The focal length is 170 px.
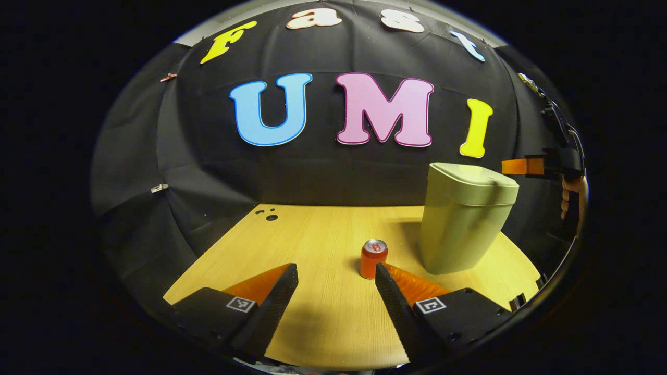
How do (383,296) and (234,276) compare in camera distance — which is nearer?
(383,296)

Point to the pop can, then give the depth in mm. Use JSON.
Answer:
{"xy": [373, 258], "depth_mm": 328}

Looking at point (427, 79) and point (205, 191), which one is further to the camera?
point (205, 191)

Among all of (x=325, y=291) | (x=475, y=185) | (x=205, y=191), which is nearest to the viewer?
(x=475, y=185)

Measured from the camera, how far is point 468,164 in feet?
1.695

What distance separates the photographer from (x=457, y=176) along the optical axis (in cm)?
24.1

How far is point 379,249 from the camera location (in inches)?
13.25

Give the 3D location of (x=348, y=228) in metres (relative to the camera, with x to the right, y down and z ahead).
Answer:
(0.054, 0.152, 0.601)

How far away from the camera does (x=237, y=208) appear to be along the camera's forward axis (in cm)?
76.7

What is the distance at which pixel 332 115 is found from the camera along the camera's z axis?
1.729ft

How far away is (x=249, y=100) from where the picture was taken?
485mm

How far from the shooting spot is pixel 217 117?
51.6 centimetres

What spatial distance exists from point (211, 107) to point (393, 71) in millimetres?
747

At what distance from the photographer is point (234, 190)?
72.6 cm

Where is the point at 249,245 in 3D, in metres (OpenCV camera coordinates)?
(-0.292, 0.208, 0.500)

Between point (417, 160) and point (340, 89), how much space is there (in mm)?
415

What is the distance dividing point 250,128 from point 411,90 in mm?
621

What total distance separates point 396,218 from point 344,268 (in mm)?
354
